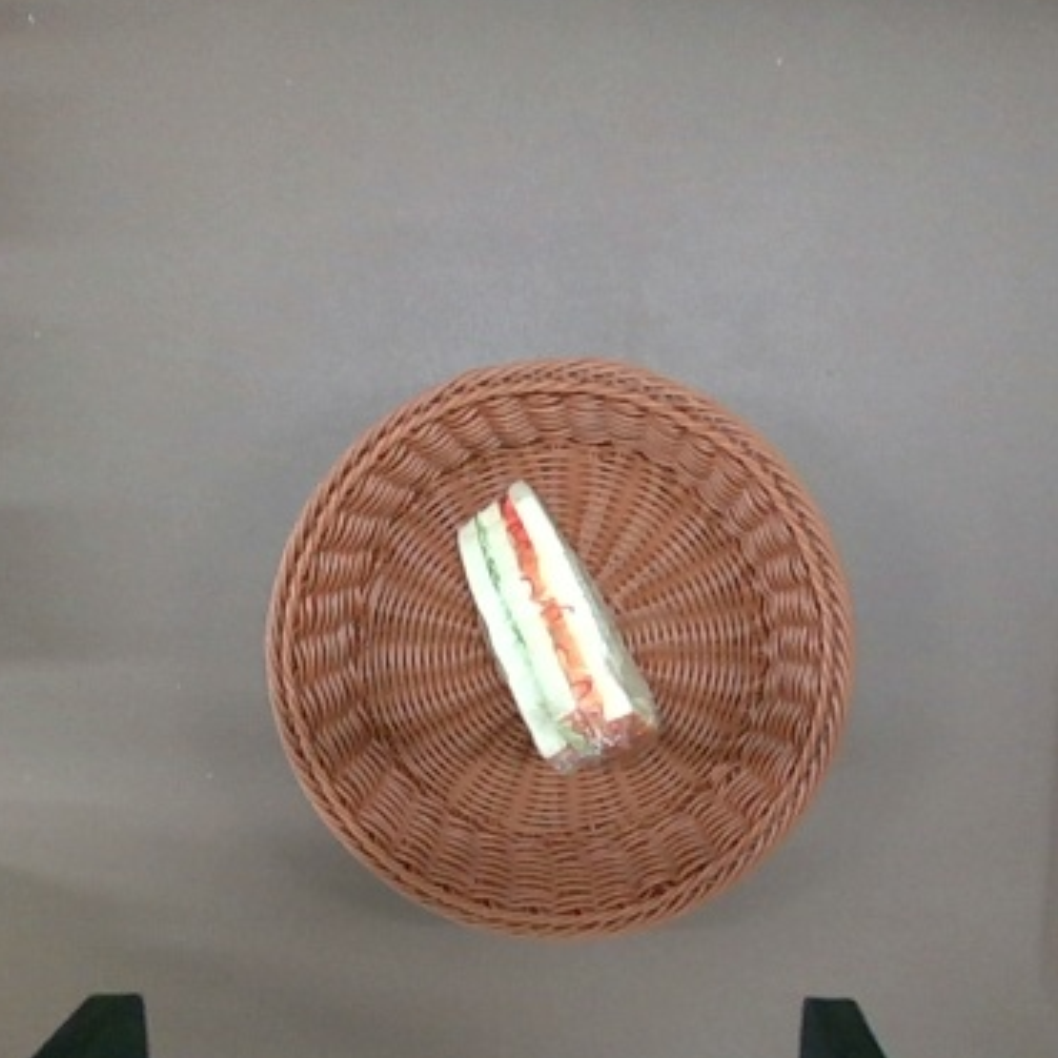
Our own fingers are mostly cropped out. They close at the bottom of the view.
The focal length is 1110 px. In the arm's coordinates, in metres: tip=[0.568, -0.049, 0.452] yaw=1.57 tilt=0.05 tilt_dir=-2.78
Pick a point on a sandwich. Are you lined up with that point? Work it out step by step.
Sandwich: at (559, 630)
Where the gripper would land: (548, 690)
Error right in the image ≈ 0.005 m
Error up in the image ≈ 0.024 m
Image right, in the arm's axes = (cos(yaw), sin(yaw)) = (cos(1.57), sin(1.57)) = (0.001, 1.000)
Image up, in the arm's axes = (-sin(yaw), cos(yaw)) = (-1.000, 0.001)
Move = error right × image right + error up × image up = 0.005 × (0.001, 1.000) + 0.024 × (-1.000, 0.001) = (-0.024, 0.005) m
Target = tip + move = (0.568, -0.049) + (-0.024, 0.005) = (0.544, -0.044) m
Length of the move = √((-0.024)² + 0.005²) = 0.025 m
Lined up (within 0.02 m)? 0.025 ≥ 0.02, so no
